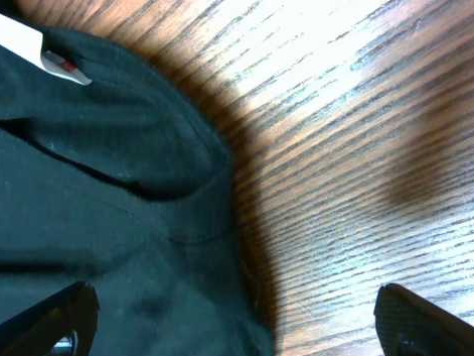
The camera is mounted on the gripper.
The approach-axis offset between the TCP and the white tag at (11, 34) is 3 inches.
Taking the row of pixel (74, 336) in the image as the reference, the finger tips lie above it.
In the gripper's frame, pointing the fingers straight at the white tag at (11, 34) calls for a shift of 3 inches left and 3 inches up.
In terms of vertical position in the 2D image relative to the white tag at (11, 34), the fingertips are further down.
